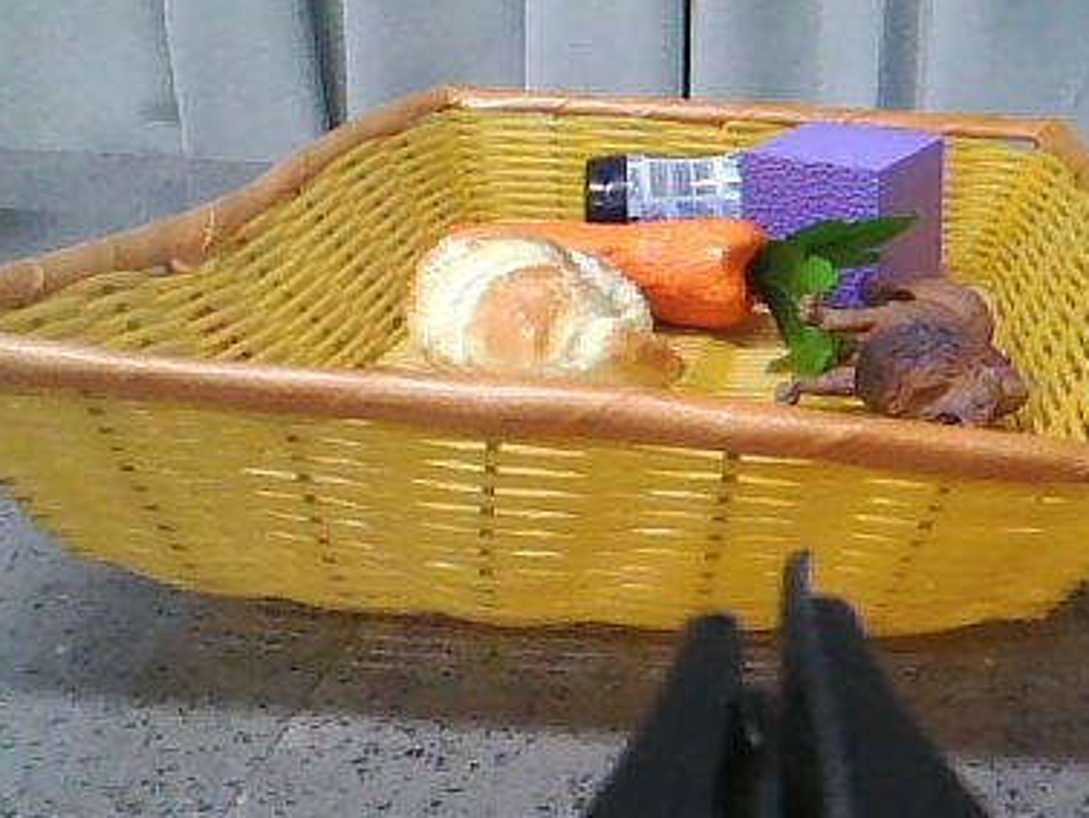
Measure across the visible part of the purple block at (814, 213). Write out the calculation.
Real size: about 7.8 cm
Edges: (743, 213), (940, 213)
Size in the image = 940 - 743 = 197 px
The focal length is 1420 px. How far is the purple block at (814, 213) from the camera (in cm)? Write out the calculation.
Distance from the camera = focal length * real size / size in the image = 1420 * 7.8 / 197 = 56.2 cm
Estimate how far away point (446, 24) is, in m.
0.776
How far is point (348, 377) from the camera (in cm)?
26.4
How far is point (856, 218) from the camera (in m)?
0.521
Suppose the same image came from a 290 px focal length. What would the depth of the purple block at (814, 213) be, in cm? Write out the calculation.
Distance from the camera = focal length * real size / size in the image = 290 * 7.8 / 197 = 11.5 cm
